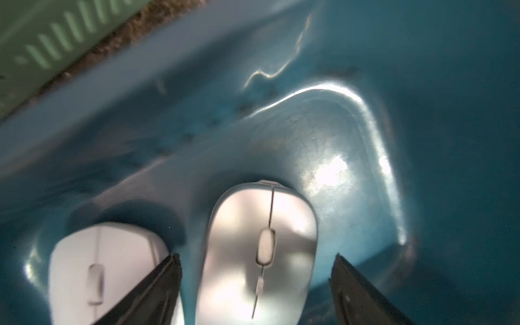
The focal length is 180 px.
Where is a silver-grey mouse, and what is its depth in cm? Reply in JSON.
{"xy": [262, 233], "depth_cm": 8.9}
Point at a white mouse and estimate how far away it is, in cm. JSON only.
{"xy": [103, 259], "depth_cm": 9.1}
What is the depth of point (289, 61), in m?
0.082
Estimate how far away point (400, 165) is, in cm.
10.0
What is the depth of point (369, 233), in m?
0.112
